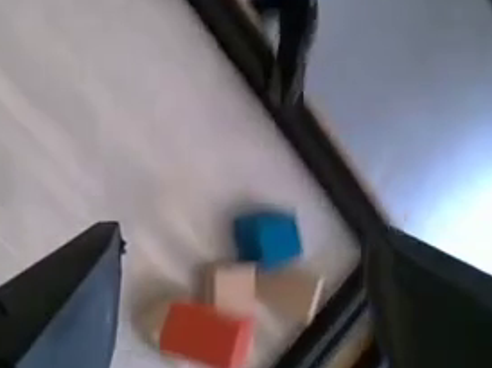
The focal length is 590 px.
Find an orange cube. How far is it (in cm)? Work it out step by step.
Pixel: (207, 336)
Edge pixels: (163, 323), (251, 349)
Apparent size = sqrt((251 - 163)^2 + (349 - 323)^2) = 92 px
Real size ≈ 5.4 cm
Depth = focal length * real size / apparent size = 590 * 5.4 / 92 = 34.6 cm
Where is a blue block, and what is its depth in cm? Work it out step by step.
Pixel: (266, 230)
Edge pixels: (237, 244), (298, 234)
Apparent size = sqrt((298 - 237)^2 + (244 - 234)^2) = 62 px
Real size ≈ 4.0 cm
Depth = focal length * real size / apparent size = 590 * 4.0 / 62 = 38.1 cm
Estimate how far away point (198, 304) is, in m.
0.378
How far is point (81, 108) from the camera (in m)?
0.342
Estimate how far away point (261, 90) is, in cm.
38.8
